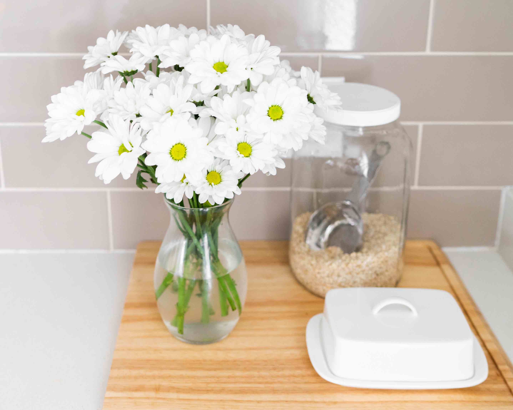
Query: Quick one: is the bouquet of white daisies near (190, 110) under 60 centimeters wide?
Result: Yes.
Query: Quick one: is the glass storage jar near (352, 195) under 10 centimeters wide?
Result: No.
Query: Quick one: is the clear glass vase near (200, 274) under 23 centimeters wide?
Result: Yes.
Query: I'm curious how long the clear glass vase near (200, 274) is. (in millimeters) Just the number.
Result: 148
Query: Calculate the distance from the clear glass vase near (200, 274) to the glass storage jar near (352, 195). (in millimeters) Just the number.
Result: 255
